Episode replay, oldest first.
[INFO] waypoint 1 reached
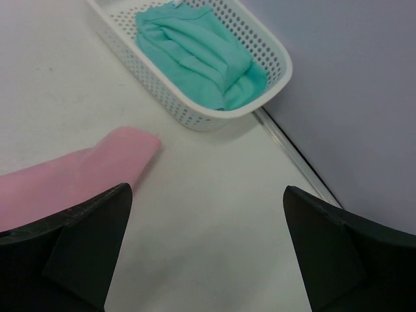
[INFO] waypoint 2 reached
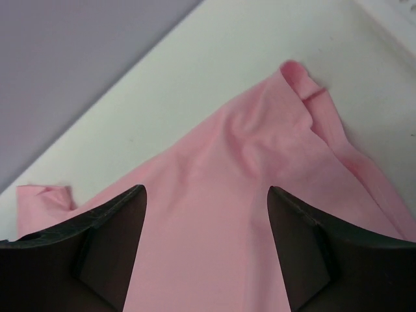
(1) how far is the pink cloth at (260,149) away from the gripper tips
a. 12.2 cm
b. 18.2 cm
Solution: a.
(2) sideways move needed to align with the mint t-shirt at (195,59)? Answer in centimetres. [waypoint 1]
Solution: left by 1.6 cm
